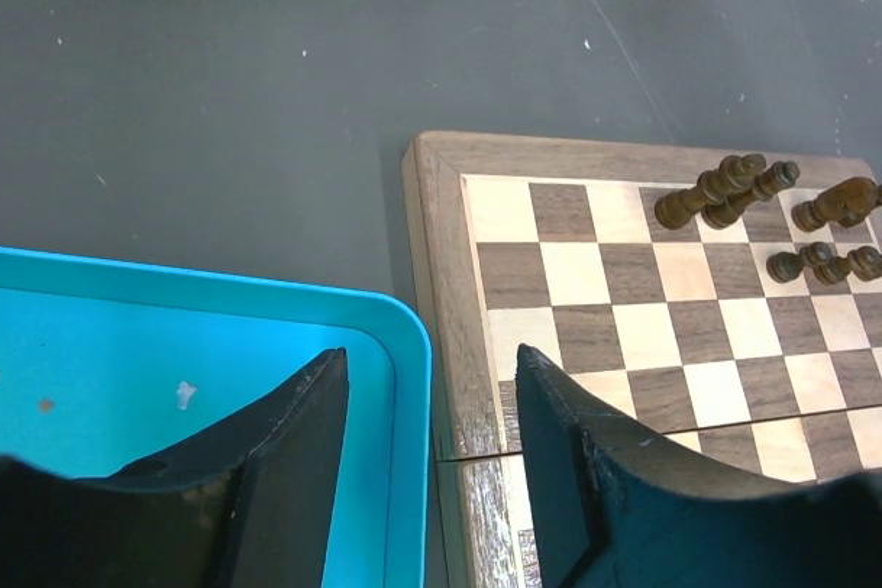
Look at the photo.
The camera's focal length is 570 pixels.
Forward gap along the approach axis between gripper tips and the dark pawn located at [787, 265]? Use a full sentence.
Counting only the direction the gripper points, the dark pawn located at [787, 265] is ahead of the jaw tips by 4.4 in.

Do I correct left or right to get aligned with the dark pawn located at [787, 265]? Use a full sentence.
The side of the gripper that the dark pawn located at [787, 265] is on is the right.

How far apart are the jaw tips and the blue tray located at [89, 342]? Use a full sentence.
The distance from the fingertips to the blue tray located at [89, 342] is 5.5 in.

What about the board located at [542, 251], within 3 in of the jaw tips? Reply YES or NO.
NO

